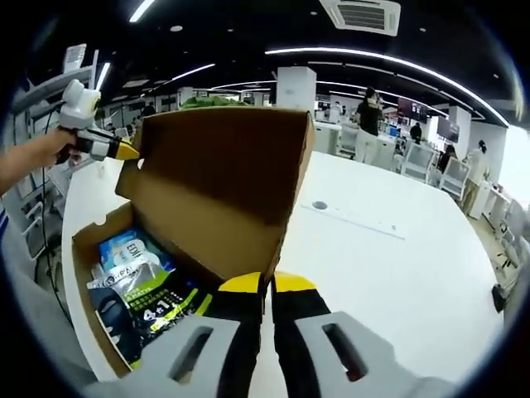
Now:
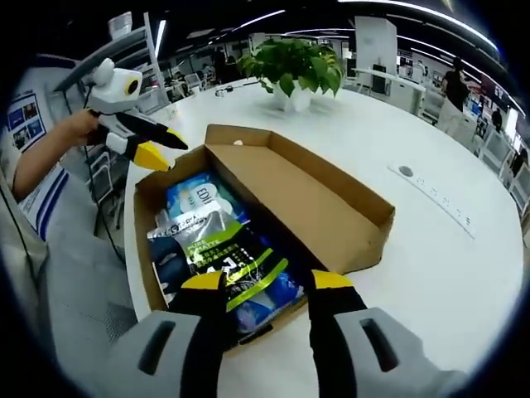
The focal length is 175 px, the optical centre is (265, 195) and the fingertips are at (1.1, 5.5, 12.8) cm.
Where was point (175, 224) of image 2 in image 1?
[111, 275]
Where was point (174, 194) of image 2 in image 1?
[106, 249]
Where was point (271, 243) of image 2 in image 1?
[196, 284]
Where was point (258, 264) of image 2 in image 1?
[187, 302]
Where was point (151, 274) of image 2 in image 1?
[95, 320]
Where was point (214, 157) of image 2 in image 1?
[139, 213]
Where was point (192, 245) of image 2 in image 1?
[128, 292]
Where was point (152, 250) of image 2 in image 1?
[94, 299]
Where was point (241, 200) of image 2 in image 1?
[166, 251]
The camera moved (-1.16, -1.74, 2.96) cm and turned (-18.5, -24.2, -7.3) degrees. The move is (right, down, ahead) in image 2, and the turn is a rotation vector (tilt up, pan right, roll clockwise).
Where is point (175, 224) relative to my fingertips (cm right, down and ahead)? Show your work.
In image 1: (111, 275)
Lens distortion: too large to triangulate
Depth by eye ≈ 21.6 cm
Right of the camera ≈ -12.4 cm
Down from the camera ≈ 3.9 cm
Offset = (right, down, depth) − fingertips = (-12.4, 3.9, 21.6) − (1.1, 5.5, 12.8) = (-13.5, -1.6, 8.8) cm
Between the fingers? no
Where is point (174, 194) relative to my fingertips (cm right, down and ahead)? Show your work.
In image 1: (106, 249)
Lens distortion: too large to triangulate
Depth by eye ≈ 28.9 cm
Right of the camera ≈ -16.8 cm
Down from the camera ≈ -0.3 cm
Offset = (right, down, depth) − fingertips = (-16.8, -0.3, 28.9) − (1.1, 5.5, 12.8) = (-17.9, -5.8, 16.1) cm
Between the fingers? no
